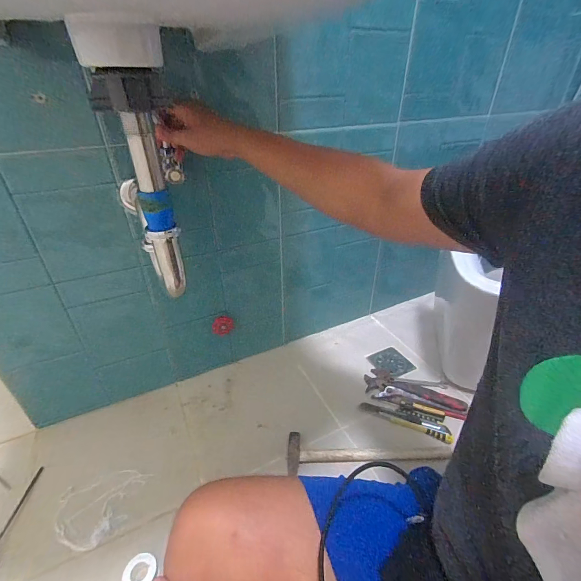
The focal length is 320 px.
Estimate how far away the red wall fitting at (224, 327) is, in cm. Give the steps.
Edge pixels: (211, 326), (234, 326)
Actual size parallel to the image plane ≈ 5.7 cm
Size in the image = 234 - 211 = 23 px
Depth = focal length * actual size / size in the image = 320 * 5.7 / 23 = 79.3 cm
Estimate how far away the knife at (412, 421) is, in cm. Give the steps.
Edge pixels: (362, 402), (454, 439)
Actual size parallel to the image plane ≈ 21.7 cm
Size in the image = sqrt((454 - 362)^2 + (439 - 402)^2) = 99 px
Depth = focal length * actual size / size in the image = 320 * 21.7 / 99 = 70.1 cm
